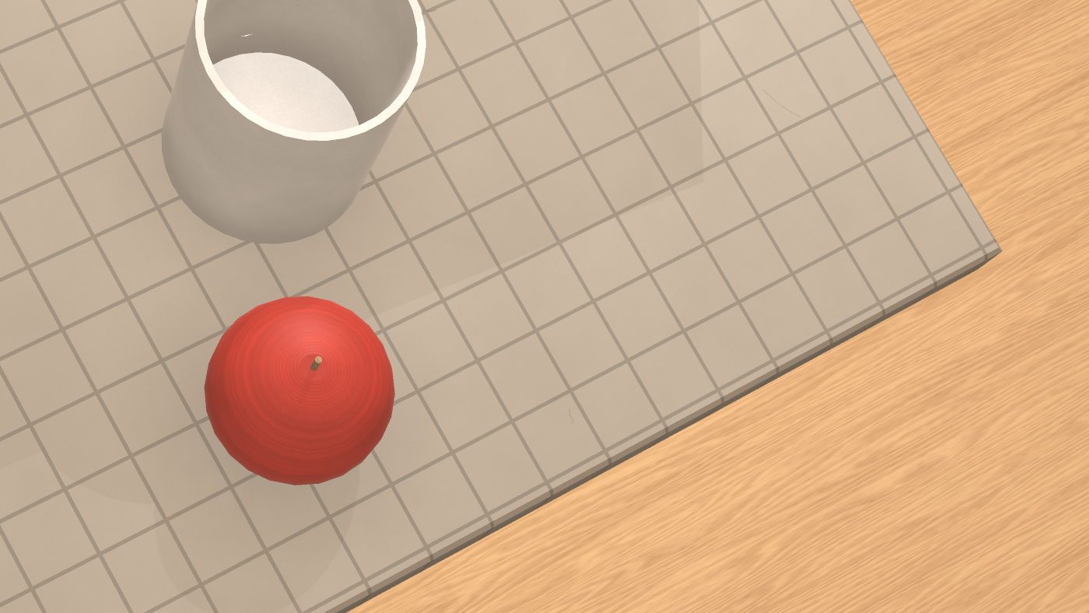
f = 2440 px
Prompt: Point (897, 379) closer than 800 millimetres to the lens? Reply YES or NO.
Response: NO

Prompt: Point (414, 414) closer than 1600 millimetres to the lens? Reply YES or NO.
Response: YES

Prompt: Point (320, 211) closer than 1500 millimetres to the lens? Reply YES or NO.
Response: YES

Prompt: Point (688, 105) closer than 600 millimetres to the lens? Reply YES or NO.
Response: NO

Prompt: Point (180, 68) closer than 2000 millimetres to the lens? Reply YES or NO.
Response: YES

